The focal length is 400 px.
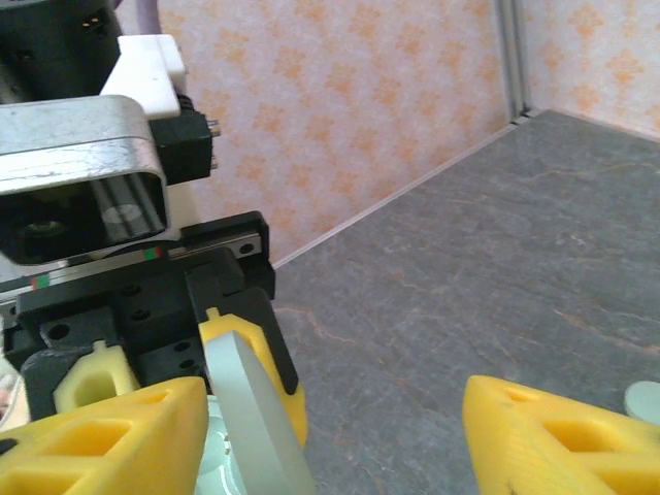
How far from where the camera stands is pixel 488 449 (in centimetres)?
8.0

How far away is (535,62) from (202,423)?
2.855ft

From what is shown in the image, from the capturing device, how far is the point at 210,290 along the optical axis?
0.14 meters

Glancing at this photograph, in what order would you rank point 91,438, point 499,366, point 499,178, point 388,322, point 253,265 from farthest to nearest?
point 499,178 → point 388,322 → point 499,366 → point 253,265 → point 91,438

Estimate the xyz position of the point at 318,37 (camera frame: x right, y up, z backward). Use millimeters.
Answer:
(-26, 337, -654)

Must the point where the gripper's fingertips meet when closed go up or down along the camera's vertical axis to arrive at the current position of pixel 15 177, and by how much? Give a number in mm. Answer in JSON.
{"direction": "up", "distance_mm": 49}

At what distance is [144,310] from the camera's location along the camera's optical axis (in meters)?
0.15

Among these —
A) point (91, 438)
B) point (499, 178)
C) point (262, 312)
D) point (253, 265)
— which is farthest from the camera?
point (499, 178)

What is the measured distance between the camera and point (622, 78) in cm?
61.4

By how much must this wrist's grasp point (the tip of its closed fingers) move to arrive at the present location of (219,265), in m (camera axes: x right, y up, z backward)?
(-0.043, 0.027, -0.056)

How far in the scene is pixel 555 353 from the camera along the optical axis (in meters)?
0.44

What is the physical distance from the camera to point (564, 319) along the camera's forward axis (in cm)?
46.1

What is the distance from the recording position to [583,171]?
61.7 cm

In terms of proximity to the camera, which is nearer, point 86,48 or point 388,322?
point 86,48

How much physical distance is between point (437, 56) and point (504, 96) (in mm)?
192

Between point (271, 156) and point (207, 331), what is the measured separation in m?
0.63

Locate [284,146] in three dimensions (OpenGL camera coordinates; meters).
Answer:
(-0.090, 0.175, -0.728)

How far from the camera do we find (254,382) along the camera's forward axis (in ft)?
0.33

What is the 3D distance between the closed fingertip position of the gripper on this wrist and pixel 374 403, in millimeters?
418

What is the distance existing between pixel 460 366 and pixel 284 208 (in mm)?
456

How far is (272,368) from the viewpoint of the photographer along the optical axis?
0.445ft

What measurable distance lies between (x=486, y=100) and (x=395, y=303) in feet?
1.66

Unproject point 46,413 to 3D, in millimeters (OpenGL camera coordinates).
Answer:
(-81, -48, -113)

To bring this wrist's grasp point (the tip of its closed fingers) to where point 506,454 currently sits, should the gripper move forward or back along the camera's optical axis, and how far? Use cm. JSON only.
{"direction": "back", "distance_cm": 2.1}

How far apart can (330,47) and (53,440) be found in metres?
0.70
